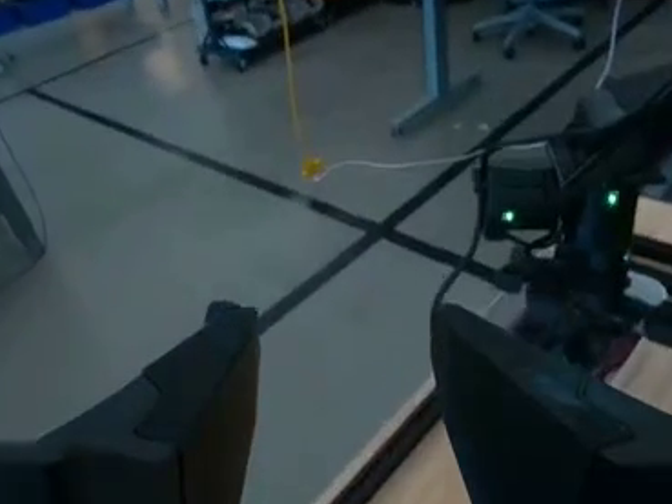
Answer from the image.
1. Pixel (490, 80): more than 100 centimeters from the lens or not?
Yep
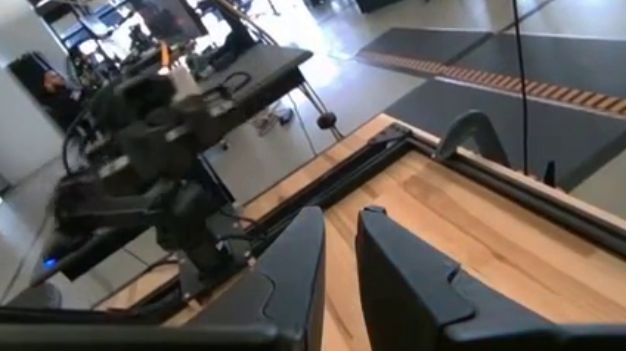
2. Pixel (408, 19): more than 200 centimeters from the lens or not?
Yep
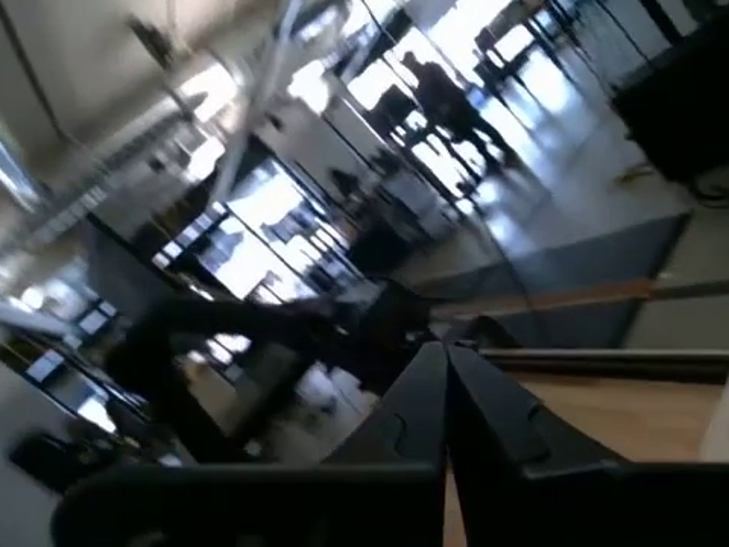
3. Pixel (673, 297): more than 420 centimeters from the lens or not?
Nope
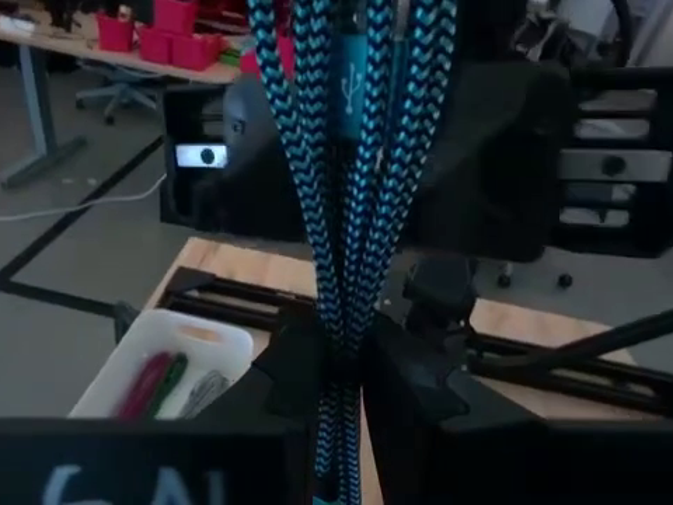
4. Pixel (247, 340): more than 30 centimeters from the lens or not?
Yep
